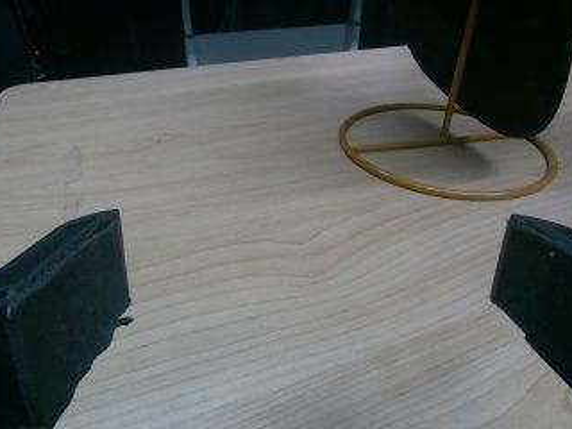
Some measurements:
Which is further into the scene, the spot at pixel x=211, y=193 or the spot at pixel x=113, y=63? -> spot at pixel x=113, y=63
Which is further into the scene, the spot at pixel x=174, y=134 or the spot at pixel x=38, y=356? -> spot at pixel x=174, y=134
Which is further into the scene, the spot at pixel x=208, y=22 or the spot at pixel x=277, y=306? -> spot at pixel x=208, y=22
